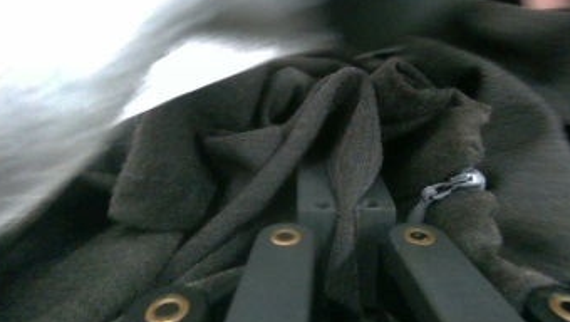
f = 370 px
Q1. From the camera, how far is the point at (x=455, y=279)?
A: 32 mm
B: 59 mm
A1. B

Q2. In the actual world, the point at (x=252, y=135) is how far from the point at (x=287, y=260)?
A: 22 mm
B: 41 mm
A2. B

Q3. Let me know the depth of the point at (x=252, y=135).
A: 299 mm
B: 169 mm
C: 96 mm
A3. C

